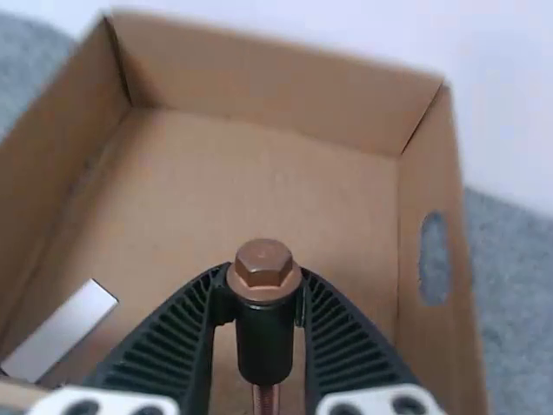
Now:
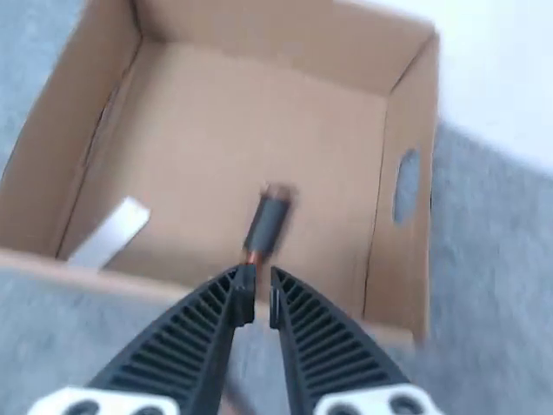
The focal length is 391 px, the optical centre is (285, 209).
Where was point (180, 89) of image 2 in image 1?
[167, 156]
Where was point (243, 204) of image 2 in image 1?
hidden
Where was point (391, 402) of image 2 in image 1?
on the gripper
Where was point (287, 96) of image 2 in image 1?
[286, 160]
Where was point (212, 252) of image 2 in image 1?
hidden
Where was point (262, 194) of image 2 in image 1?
hidden
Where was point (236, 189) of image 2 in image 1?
hidden
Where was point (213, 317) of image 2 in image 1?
on the gripper
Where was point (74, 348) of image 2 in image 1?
out of view
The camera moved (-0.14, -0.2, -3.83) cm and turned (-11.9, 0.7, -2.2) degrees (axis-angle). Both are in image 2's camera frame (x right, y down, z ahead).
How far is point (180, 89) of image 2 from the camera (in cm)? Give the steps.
Match in image 1: (167, 156)
Lens distortion: small
Corrected for the turn = (167, 156) rotated by (11.9, -0.7, 2.2) degrees = (159, 64)
Shift in y = 64 - 89 = -25 px
Pixels from centre = 64 - 209 = -145 px
Depth = (focal length * move down - pixels from centre * move ahead) / shift = (391 * (-0.2) - (-145) * (-3.83)) / (-25) = (-78.2 - 555.35) / (-25) = -633.55 / (-25) = 25.3 cm
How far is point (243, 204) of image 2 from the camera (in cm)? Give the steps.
Match in image 1: hidden, so can't triangulate
Depth ≈ 24.5 cm
